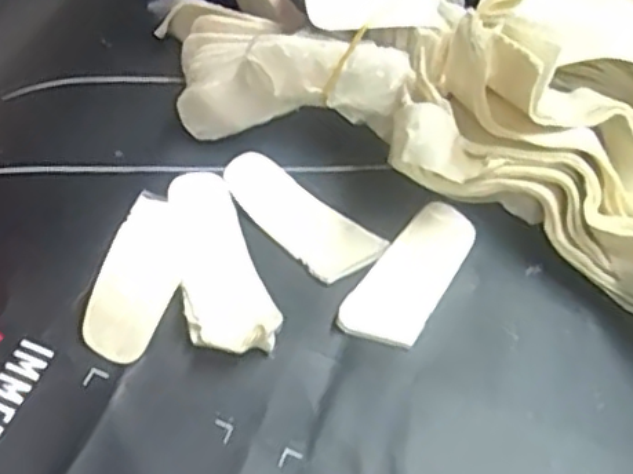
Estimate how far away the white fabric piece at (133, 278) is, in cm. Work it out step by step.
Edges: (170, 205), (95, 353)
True size ≈ 5.9 cm
Apparent size = sqrt((170 - 95)^2 + (353 - 205)^2) = 166 px
Focal length ≈ 800 px
Distance from the camera = focal length * true size / apparent size = 800 * 5.9 / 166 = 28.4 cm
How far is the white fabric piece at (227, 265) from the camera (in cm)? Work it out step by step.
Edges: (200, 172), (242, 353)
True size ≈ 6.8 cm
Apparent size = sqrt((242 - 200)^2 + (353 - 172)^2) = 186 px
Distance from the camera = focal length * true size / apparent size = 800 * 6.8 / 186 = 29.2 cm
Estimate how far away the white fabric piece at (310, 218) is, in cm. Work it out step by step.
Edges: (225, 166), (368, 265)
True size ≈ 6.9 cm
Apparent size = sqrt((368 - 225)^2 + (265 - 166)^2) = 174 px
Distance from the camera = focal length * true size / apparent size = 800 * 6.9 / 174 = 31.7 cm
